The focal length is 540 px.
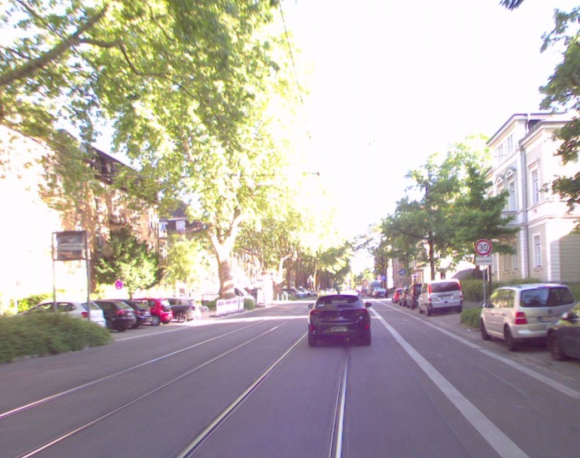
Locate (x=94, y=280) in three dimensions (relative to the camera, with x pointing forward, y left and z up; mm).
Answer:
(48949, 16665, -4680)

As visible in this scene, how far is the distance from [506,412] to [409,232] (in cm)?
2807

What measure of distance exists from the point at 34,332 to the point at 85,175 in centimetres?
1074

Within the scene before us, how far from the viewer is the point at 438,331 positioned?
1845 centimetres

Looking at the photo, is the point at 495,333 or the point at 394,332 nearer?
the point at 495,333

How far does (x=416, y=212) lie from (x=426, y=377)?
2681 centimetres

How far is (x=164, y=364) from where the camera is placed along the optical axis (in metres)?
11.9

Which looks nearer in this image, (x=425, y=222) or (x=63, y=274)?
(x=425, y=222)

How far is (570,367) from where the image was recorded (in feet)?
32.0

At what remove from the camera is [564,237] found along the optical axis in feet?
91.5

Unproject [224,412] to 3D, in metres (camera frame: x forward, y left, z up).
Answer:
(6.95, 0.82, -2.37)

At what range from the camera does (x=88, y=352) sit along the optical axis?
637 inches

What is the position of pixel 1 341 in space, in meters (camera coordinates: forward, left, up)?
(14.11, 7.09, -2.85)

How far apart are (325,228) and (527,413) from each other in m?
69.5

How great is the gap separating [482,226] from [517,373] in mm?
11229

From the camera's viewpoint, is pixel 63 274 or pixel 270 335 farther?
pixel 63 274

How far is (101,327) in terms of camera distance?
22463 millimetres

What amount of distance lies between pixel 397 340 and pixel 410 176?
2114 centimetres

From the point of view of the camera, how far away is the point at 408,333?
695 inches

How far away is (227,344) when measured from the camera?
15966mm

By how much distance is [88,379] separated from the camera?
10.4 meters

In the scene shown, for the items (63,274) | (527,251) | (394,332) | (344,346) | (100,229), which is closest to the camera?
(344,346)

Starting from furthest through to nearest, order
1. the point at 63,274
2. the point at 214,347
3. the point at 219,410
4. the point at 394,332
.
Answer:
the point at 63,274 → the point at 394,332 → the point at 214,347 → the point at 219,410
